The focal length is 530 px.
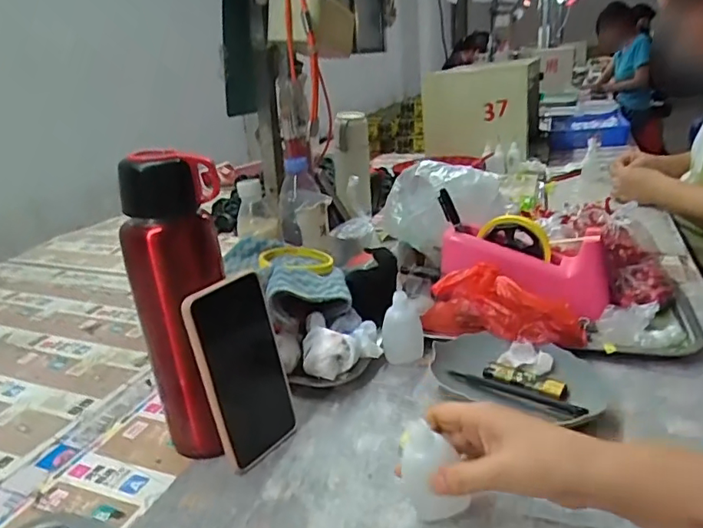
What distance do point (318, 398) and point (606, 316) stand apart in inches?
12.36

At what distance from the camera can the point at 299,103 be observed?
744 millimetres

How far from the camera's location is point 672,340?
543 millimetres

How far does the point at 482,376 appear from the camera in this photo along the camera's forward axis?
550 mm

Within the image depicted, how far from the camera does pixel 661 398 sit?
49.5 cm

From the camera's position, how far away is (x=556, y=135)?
157.1 cm

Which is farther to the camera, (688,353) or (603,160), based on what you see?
(603,160)

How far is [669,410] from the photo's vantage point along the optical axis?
1.572ft

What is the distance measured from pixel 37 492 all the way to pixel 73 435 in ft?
0.247

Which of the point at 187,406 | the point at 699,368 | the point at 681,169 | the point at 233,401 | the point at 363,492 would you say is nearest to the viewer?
the point at 363,492

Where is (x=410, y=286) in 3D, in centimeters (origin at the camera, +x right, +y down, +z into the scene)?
(7.6, 2.9, 68.7)

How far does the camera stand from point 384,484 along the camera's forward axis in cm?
42.9

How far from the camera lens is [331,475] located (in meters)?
0.445

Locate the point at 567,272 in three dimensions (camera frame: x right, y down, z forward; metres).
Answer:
(0.249, 0.010, 0.616)

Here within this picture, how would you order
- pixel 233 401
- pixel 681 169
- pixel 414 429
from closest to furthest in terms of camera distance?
pixel 414 429
pixel 233 401
pixel 681 169

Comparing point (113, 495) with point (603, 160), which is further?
point (603, 160)

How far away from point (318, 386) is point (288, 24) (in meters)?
0.489

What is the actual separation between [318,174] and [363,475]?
512 millimetres

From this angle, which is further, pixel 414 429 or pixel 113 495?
pixel 113 495

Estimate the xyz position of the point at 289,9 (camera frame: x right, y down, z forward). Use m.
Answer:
(-0.083, -0.341, 0.715)

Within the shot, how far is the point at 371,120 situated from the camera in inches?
75.70

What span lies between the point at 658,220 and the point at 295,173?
623 millimetres

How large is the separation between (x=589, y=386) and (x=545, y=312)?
0.082m
